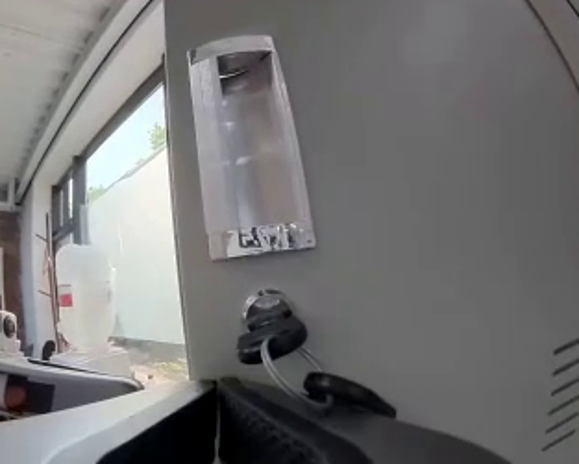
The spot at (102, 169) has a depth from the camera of 2.19 meters.
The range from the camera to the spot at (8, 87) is 1.42 meters.
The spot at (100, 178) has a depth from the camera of 2.21 meters.
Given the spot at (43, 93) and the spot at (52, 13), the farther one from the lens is the spot at (43, 93).
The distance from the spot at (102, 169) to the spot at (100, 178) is 0.09 meters.
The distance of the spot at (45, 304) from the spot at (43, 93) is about 2.33 meters.
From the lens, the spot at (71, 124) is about 1.90 meters away.
